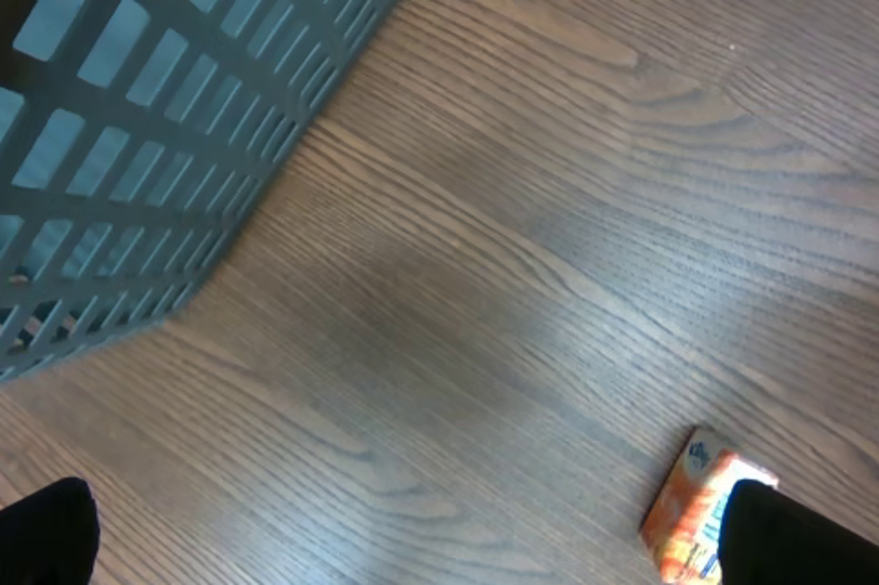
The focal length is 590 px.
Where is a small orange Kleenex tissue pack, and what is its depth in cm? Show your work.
Pixel: (682, 522)
Edges: (664, 579), (737, 454)
Span in the image = √((737 − 664)² + (579 − 454)²) = 145 px
True span ≈ 7.5 cm
Depth = focal length × true span / span in the image = 590 × 7.5 / 145 = 30.5 cm
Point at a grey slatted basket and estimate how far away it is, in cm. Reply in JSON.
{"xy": [39, 221], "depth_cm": 18.6}
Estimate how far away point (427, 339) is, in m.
0.364
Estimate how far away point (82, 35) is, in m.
0.154
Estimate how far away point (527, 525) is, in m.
0.358
